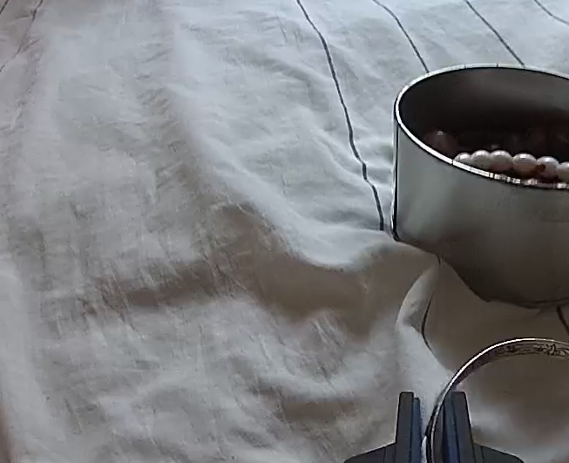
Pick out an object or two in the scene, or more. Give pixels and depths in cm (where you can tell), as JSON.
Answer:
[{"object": "round tin", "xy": [525, 228], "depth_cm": 15.2}, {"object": "engraved silver bangle", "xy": [517, 348]}]

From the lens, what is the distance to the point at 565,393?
0.14m

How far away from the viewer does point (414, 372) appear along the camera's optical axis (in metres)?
0.14

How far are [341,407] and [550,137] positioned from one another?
0.15 m

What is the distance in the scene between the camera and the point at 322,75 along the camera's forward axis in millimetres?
278

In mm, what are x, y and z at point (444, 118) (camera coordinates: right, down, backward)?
(65, -48, -214)

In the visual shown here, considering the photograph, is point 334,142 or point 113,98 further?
point 113,98

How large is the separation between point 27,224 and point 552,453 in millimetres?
214

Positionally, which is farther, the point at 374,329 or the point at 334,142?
the point at 334,142

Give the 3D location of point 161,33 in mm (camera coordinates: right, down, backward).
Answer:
(-89, -133, -344)

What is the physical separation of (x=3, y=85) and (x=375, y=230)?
0.995 ft

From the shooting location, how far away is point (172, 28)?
1.129 feet

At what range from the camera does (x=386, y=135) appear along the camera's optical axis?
25.2cm

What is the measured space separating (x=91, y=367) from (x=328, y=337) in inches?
3.11

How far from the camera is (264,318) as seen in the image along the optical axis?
17.0 centimetres

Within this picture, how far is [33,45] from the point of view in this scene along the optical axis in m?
0.40

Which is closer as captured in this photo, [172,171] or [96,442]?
[96,442]

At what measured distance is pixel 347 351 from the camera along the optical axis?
15.7 centimetres
